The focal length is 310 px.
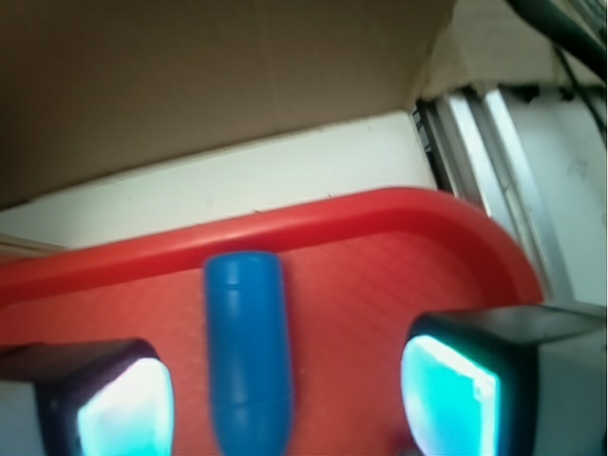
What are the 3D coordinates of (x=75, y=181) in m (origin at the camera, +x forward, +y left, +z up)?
(0.174, 0.122, 0.029)

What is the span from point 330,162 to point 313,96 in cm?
3.7

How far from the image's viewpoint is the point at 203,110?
14.3 centimetres

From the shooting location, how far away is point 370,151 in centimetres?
17.2

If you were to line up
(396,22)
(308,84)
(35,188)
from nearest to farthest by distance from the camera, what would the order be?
(396,22), (308,84), (35,188)

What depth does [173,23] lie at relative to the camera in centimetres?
9.8

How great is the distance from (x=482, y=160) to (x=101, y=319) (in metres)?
0.212

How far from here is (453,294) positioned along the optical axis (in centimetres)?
14.8

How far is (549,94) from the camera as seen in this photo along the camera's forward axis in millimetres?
174

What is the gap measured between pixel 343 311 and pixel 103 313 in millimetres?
126

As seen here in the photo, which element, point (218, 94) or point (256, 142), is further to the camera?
point (256, 142)

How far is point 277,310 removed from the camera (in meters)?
0.136

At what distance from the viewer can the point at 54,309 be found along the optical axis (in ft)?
0.539

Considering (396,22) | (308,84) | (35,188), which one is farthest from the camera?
(35,188)

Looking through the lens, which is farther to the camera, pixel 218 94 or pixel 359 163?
pixel 359 163

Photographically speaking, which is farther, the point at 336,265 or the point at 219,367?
the point at 336,265

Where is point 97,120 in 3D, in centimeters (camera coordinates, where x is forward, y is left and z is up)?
(13.2, 8.4, 4.9)

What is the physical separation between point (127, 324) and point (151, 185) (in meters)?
0.077

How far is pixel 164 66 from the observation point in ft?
0.373

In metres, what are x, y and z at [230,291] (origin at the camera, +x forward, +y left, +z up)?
(0.132, 0.025, -0.025)

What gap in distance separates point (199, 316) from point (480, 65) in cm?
19.1

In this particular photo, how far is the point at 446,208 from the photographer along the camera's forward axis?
14.1 cm

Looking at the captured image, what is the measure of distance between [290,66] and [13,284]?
178mm
